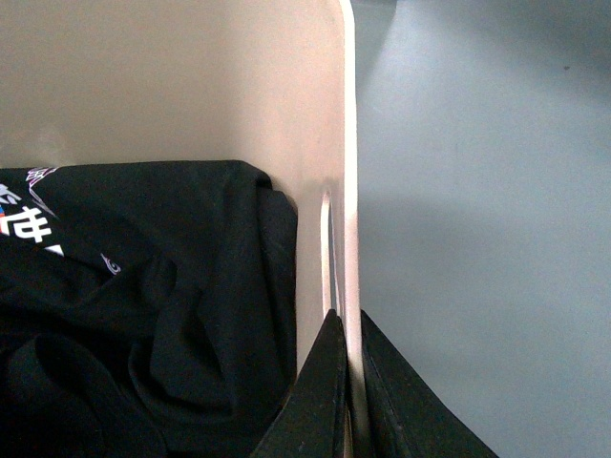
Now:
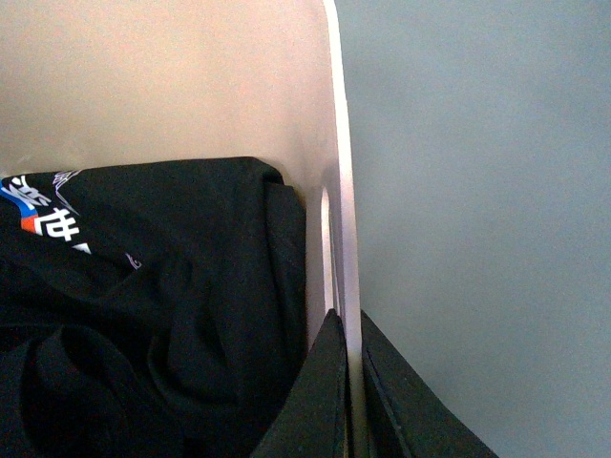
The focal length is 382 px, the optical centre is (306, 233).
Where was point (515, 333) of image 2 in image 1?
[461, 384]
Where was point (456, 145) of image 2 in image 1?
[419, 213]
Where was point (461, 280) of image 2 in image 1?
[417, 334]
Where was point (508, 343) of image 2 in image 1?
[455, 394]
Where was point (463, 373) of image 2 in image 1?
hidden
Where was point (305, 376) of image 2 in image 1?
on the gripper
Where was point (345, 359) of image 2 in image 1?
on the gripper
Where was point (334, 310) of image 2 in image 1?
on the gripper
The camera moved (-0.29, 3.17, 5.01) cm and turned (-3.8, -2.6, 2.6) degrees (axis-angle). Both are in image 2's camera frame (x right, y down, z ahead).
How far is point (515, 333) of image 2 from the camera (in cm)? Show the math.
In image 1: (461, 384)
Lens distortion: small
Without the rotation = (461, 384) rotated by (3.8, 2.6, -2.6) degrees = (484, 351)
Shift in x = 484 - 515 = -31 px
Pixels from centre = 484 - 306 = 178 px
Depth = (focal length · move right - pixels from centre · move ahead) / shift = (382 · (-0.29) - 178 · 5.01) / (-31) = (-110.78 - 891.78) / (-31) = -1002.56 / (-31) = 32.3 cm
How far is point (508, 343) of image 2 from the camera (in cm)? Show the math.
In image 1: (455, 394)
Lens distortion: small
Without the rotation = (455, 394) rotated by (3.8, 2.6, -2.6) degrees = (478, 360)
Shift in x = 478 - 508 = -30 px
Pixels from centre = 478 - 306 = 172 px
Depth = (focal length · move right - pixels from centre · move ahead) / shift = (382 · (-0.29) - 172 · 5.01) / (-30) = (-110.78 - 861.72) / (-30) = -972.5 / (-30) = 32.4 cm
